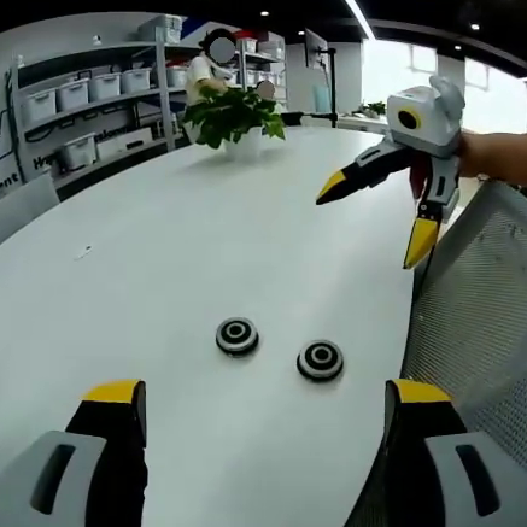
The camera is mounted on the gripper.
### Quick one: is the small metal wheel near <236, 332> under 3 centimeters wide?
no

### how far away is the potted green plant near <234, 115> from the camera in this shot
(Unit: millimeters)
740 millimeters

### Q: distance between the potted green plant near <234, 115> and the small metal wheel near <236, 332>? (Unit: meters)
0.759 meters

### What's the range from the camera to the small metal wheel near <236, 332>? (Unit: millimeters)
257 millimeters

